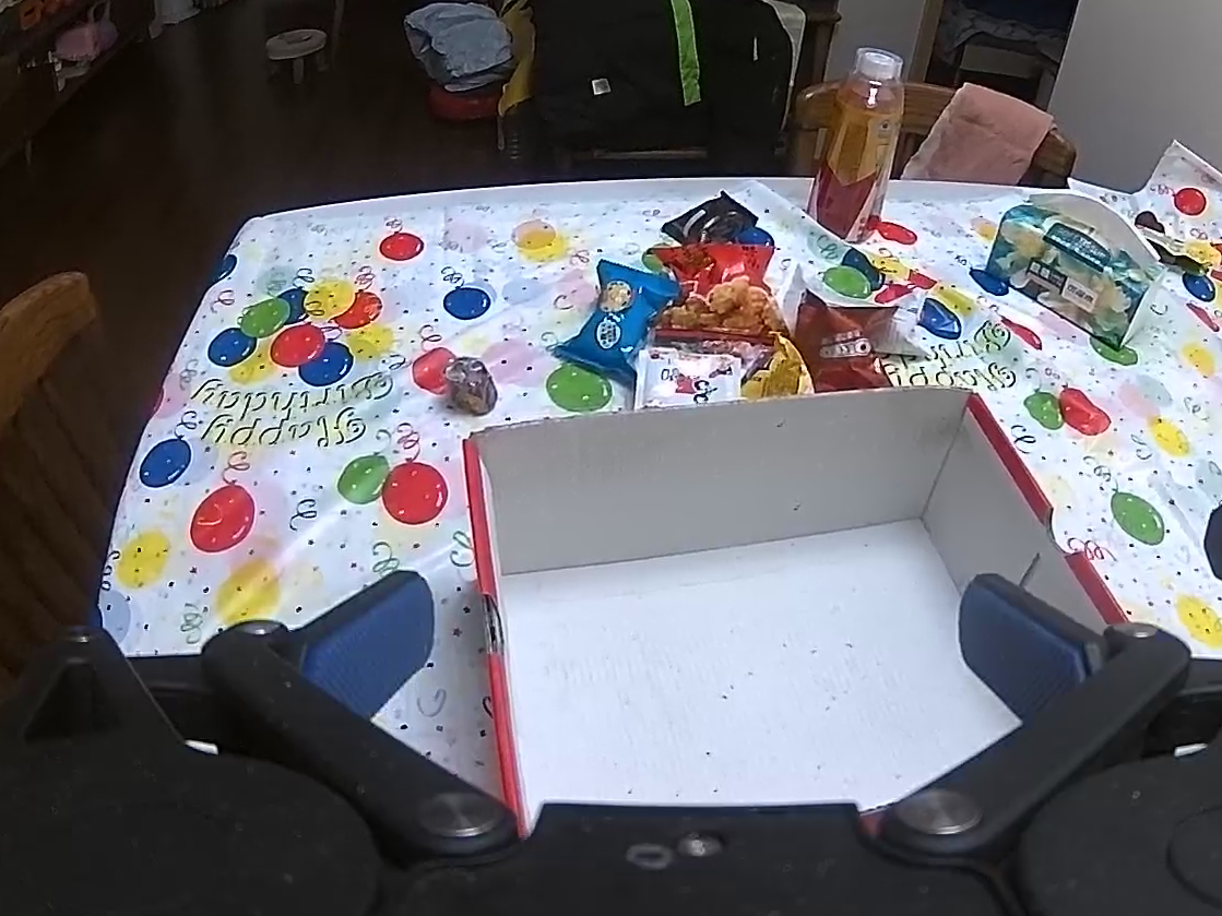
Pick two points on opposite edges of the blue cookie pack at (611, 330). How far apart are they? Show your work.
Real size ≈ 8.1 cm
Edges: (591, 369), (642, 271)
Apparent size = sqrt((642 - 591)^2 + (369 - 271)^2) = 110 px
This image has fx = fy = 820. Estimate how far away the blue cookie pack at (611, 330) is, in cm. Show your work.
Distance from the camera = focal length * real size / apparent size = 820 * 8.1 / 110 = 60.4 cm
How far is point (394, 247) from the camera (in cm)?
68.3
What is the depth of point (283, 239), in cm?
67.6
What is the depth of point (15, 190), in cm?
205.9
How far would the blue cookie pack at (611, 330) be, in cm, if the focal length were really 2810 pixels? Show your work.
Distance from the camera = focal length * real size / apparent size = 2810 * 8.1 / 110 = 206.9 cm
